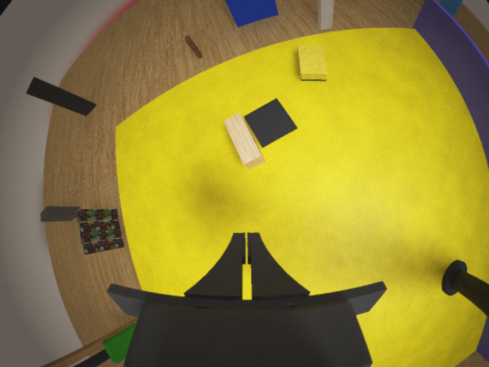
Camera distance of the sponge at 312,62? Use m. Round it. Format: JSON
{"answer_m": 0.34}
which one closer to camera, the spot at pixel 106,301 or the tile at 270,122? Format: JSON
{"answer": "tile at 270,122"}
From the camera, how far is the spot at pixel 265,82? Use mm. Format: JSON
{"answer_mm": 399}
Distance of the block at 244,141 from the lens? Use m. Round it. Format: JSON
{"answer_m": 0.34}
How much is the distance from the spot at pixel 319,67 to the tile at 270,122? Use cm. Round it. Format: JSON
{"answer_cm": 17}
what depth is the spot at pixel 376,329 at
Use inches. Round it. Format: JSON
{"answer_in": 10}
